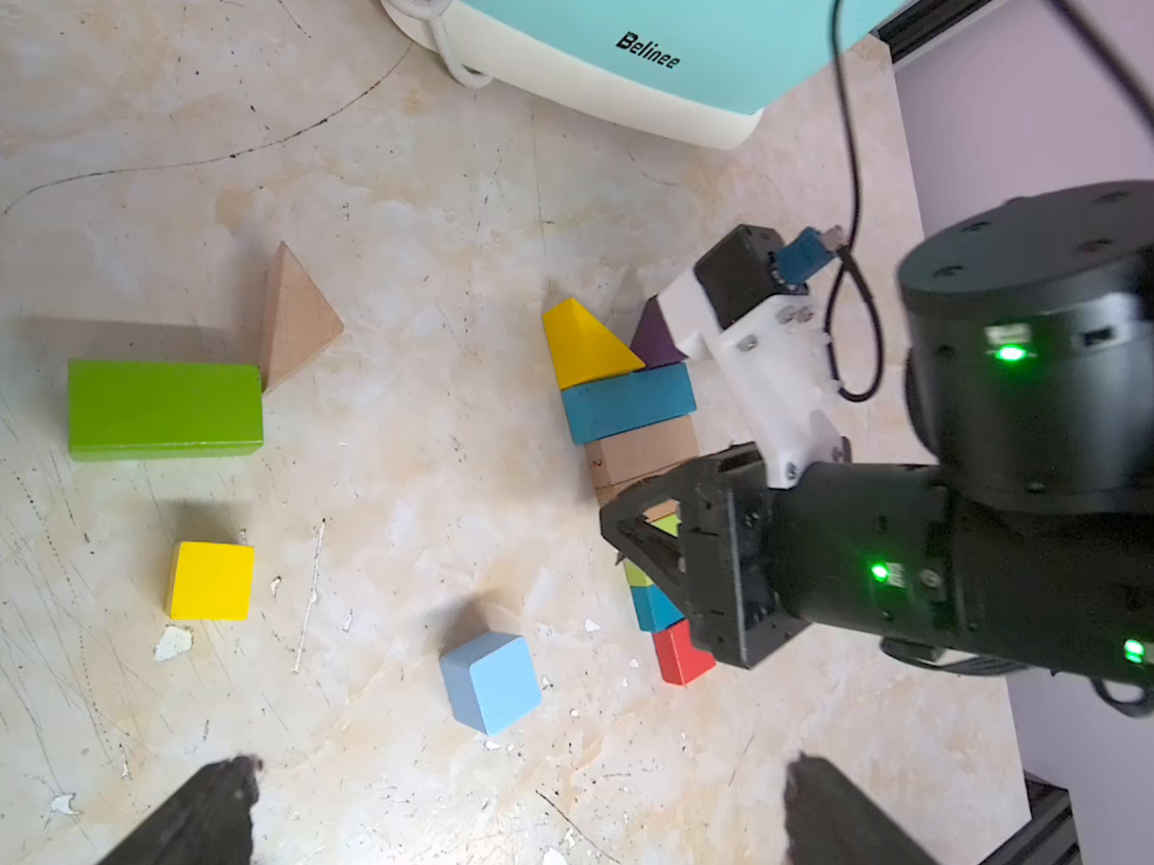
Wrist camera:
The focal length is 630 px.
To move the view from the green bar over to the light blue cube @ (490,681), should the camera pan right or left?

right

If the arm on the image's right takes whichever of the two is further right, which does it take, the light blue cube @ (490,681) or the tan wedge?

the light blue cube

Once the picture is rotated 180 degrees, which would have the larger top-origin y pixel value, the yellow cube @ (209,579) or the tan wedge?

the tan wedge

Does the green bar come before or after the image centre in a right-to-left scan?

after

